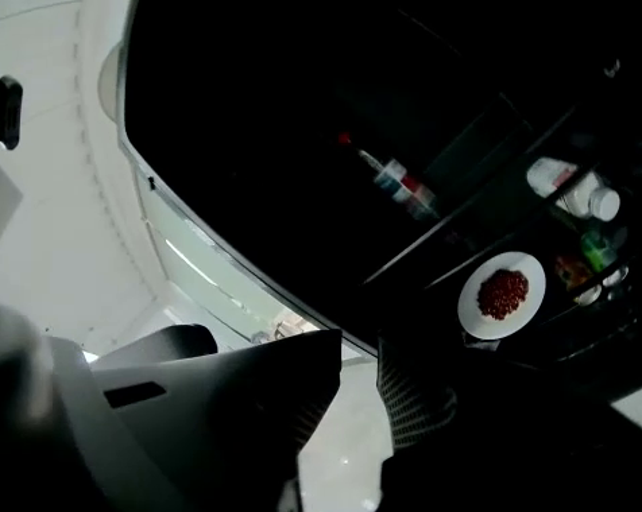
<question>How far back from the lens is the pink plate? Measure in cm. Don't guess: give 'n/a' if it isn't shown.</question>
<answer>n/a</answer>
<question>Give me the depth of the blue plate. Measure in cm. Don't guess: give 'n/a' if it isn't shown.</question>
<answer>n/a</answer>
<question>Find the plate and give the pixel. Don't guess: give 'n/a' if it isn't shown.</question>
<answer>(x=505, y=295)</answer>
